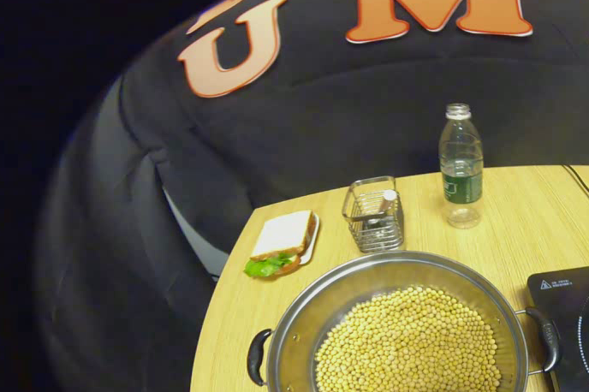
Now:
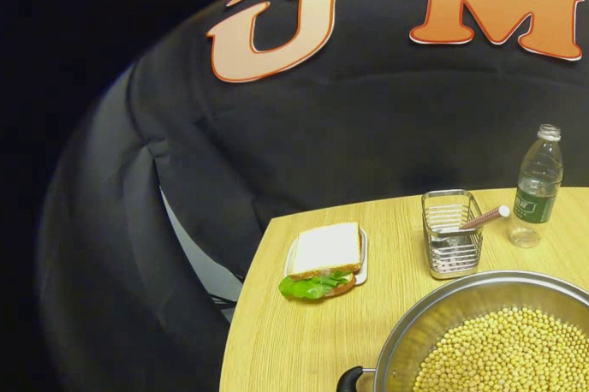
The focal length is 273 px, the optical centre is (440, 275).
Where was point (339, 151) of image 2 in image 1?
[308, 146]
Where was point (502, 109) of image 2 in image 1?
[453, 92]
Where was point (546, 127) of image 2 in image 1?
[454, 107]
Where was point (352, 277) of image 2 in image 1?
[296, 258]
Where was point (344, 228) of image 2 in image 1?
[299, 216]
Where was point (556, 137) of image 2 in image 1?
[465, 115]
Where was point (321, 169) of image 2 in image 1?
[295, 162]
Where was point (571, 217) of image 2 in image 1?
[525, 197]
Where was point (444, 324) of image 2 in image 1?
[351, 300]
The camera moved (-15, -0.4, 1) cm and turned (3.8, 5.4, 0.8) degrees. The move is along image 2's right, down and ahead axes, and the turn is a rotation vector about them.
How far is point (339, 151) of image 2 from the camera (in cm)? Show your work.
Match in image 1: (308, 146)
Lens distortion: too large to triangulate
Depth ≈ 50.5 cm
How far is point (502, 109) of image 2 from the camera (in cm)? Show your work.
Match in image 1: (453, 92)
Lens distortion: too large to triangulate
Depth ≈ 45.7 cm
